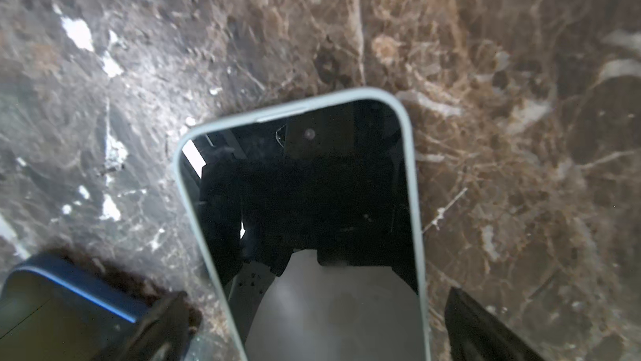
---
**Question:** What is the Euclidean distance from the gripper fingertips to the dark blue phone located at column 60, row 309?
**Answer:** 4 inches.

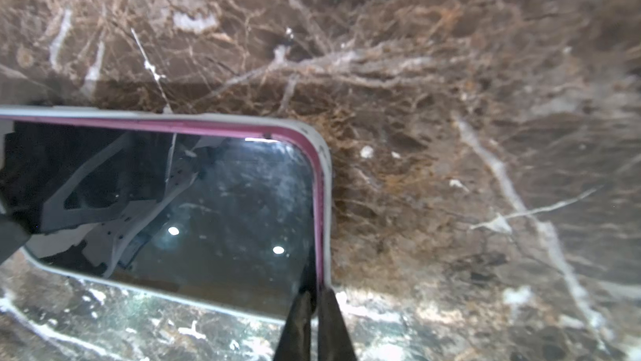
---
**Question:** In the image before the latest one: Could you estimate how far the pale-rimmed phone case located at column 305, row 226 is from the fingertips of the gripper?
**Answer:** 1 inch.

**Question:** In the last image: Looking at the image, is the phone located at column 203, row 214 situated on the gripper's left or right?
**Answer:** Left.

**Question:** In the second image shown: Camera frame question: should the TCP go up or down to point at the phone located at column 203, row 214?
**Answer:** Up.

